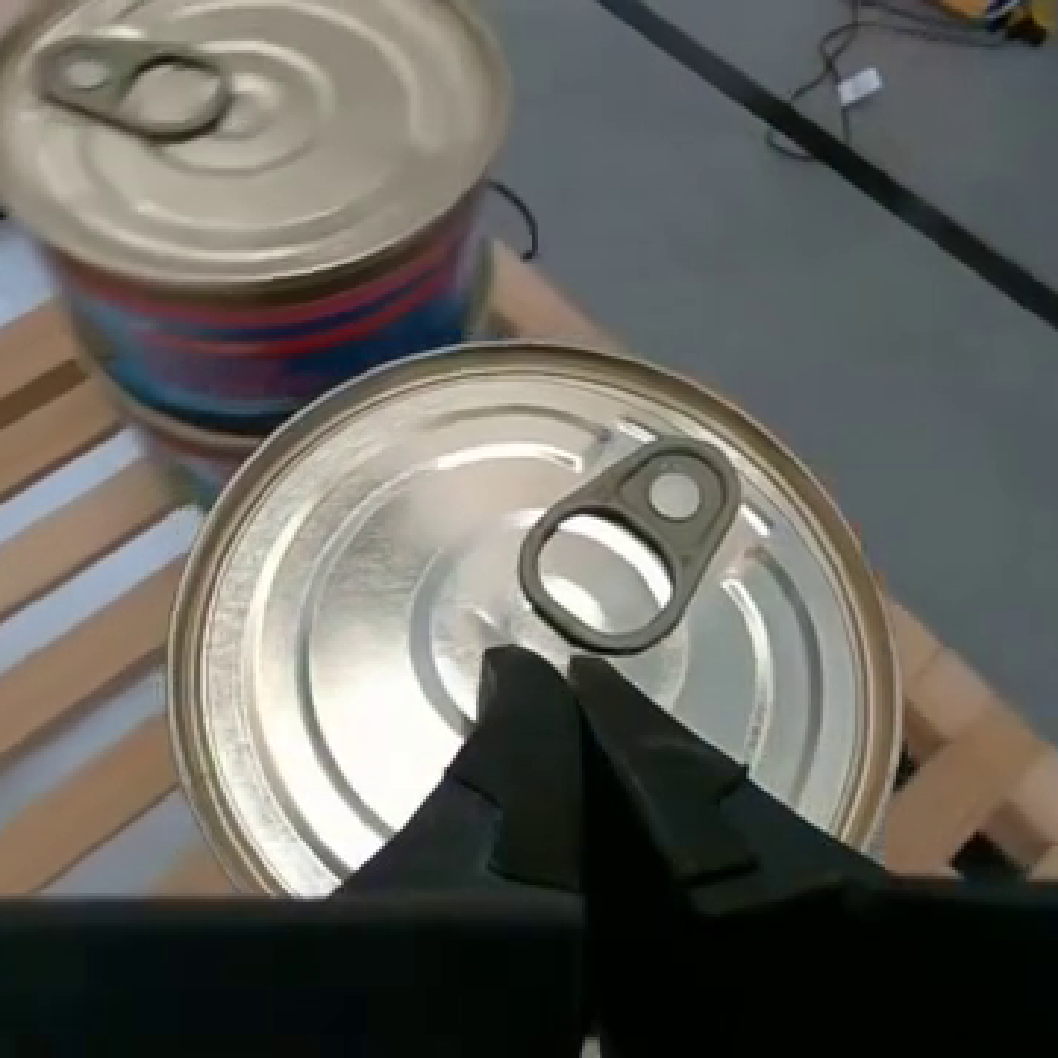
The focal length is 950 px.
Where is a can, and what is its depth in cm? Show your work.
Position in the image: (236, 145)
Endpoints: (16, 217), (477, 217)
Size in the image = 477 - 16 = 461 px
True size ≈ 7.3 cm
Distance = focal length * true size / size in the image = 950 * 7.3 / 461 = 15.0 cm
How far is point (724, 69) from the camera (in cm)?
187.6
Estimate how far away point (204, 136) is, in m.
0.155
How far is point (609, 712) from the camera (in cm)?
8.8
